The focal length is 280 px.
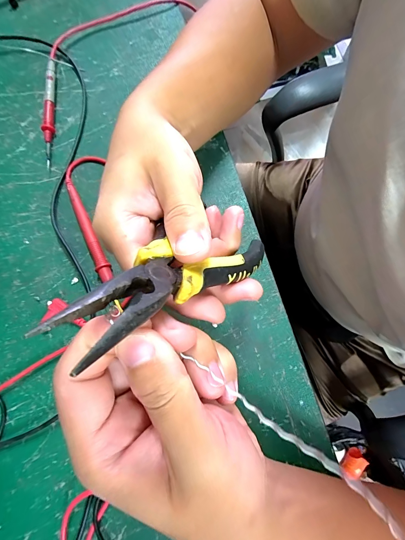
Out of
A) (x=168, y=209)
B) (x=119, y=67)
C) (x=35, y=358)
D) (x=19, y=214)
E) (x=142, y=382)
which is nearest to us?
(x=142, y=382)

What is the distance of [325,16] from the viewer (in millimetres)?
248

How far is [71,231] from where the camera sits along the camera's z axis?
0.296 metres

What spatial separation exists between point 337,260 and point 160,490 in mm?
295

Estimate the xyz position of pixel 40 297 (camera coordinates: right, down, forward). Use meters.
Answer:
(-0.152, 0.027, 0.282)

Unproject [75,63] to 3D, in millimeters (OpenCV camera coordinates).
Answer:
(-143, -236, 342)

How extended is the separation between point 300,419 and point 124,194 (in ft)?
0.754

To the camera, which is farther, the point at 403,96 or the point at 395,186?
the point at 395,186

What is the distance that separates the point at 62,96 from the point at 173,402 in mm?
359

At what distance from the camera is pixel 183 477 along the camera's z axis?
11.0 cm

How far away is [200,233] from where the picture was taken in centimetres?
14.3

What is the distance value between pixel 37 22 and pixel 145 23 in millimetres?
128

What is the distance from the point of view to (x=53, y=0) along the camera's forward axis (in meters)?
0.362

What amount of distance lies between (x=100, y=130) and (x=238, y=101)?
15.2 cm

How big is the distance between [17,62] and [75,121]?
10.5 cm

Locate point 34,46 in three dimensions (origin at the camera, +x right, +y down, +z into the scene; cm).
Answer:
(-18.8, -25.3, 34.1)

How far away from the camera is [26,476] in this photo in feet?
0.819

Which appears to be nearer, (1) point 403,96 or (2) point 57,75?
(1) point 403,96

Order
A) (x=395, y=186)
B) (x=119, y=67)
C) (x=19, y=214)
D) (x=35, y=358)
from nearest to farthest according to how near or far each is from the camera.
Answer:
1. (x=395, y=186)
2. (x=35, y=358)
3. (x=19, y=214)
4. (x=119, y=67)

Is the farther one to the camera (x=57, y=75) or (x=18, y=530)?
(x=57, y=75)

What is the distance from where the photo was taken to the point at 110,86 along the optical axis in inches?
13.11

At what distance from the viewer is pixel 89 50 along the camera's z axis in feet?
1.129

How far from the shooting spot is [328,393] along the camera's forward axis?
0.424m
